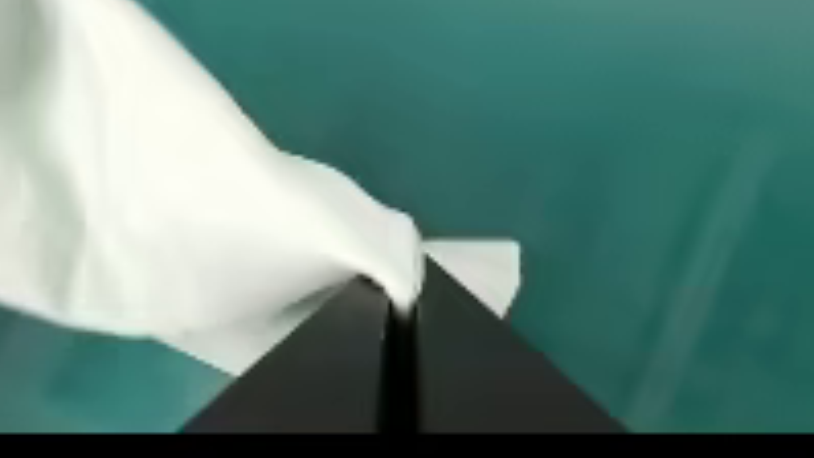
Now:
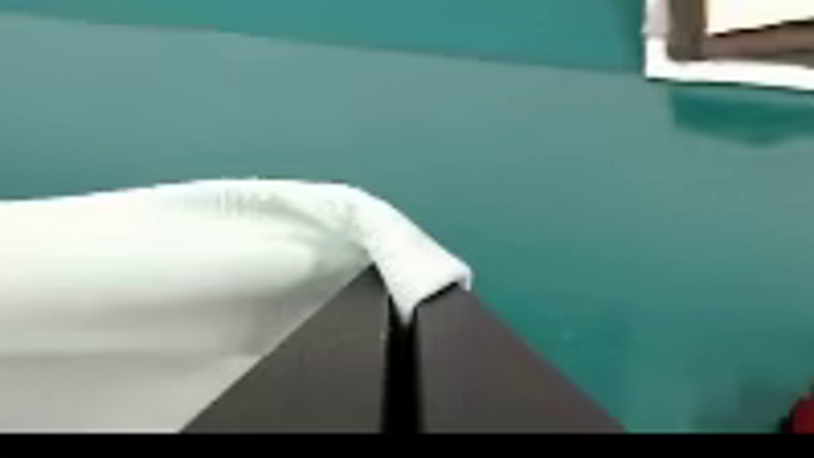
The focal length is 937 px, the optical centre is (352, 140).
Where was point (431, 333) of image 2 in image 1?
on the gripper
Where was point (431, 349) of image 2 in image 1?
on the gripper
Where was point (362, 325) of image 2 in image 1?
on the gripper
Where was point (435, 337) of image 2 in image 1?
on the gripper
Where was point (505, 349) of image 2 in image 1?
on the gripper
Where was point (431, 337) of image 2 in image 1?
on the gripper
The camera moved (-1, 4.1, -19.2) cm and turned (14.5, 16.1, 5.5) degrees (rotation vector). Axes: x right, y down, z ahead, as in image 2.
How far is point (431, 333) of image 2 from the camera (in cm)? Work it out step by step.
Same point in image 1: it moves with the camera, so can't triangulate
Depth ≈ 13.5 cm
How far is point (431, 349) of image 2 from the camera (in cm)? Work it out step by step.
Same point in image 1: it moves with the camera, so can't triangulate
Depth ≈ 13.1 cm
